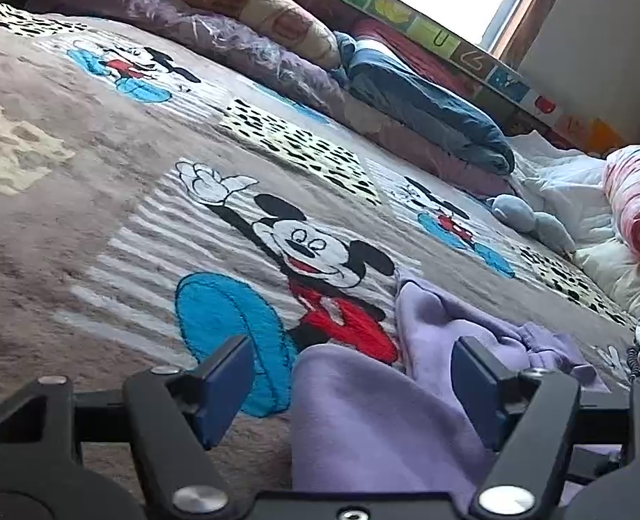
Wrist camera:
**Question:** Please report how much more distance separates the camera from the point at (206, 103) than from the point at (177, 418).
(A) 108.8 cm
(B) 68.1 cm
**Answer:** B

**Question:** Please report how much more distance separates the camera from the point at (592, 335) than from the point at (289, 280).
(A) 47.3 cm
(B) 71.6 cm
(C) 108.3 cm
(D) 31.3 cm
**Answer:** D

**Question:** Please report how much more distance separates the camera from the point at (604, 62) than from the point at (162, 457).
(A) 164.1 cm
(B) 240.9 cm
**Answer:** A

